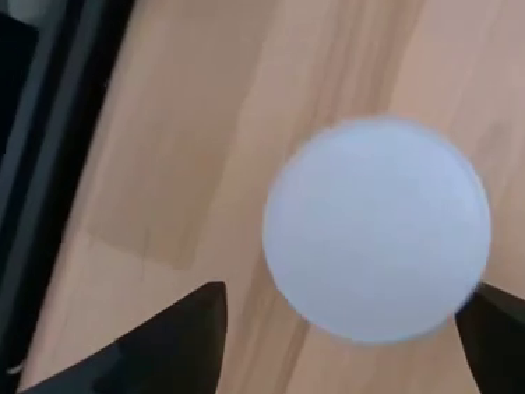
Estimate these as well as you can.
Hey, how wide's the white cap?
approximately 4.3 cm

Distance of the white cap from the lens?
approximately 8.6 cm

